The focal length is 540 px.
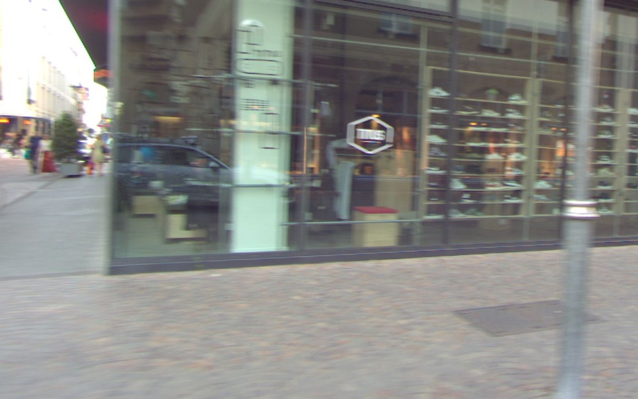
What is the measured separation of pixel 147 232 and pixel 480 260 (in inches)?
159

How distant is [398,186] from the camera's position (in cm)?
845

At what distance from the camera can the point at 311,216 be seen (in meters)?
7.51

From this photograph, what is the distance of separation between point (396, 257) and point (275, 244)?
154 centimetres

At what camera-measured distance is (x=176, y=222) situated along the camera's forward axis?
7.23 meters

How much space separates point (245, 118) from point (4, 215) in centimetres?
601

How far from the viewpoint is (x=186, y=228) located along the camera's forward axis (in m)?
6.50

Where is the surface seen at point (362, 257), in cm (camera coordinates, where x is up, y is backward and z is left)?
(-72, -694, -57)

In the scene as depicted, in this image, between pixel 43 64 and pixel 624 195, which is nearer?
pixel 624 195

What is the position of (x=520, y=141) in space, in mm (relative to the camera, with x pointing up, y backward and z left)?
(820, -7688, -2988)

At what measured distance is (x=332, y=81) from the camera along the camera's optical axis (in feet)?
61.9

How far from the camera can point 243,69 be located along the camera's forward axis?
21.3ft

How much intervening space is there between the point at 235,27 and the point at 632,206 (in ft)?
27.7

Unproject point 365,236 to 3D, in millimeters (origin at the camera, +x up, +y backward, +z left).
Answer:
(-476, -7264, -634)

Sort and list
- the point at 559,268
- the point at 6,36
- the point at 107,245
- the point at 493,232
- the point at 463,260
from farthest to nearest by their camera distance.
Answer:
the point at 6,36 → the point at 493,232 → the point at 463,260 → the point at 559,268 → the point at 107,245

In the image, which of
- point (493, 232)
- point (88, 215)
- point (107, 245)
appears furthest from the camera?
point (88, 215)

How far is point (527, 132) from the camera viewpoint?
25.3 feet

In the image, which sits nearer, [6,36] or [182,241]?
[182,241]

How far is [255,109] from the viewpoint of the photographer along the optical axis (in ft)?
21.9

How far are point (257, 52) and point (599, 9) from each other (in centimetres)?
485

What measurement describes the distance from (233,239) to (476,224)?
4.65 m

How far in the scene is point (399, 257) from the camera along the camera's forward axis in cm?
692
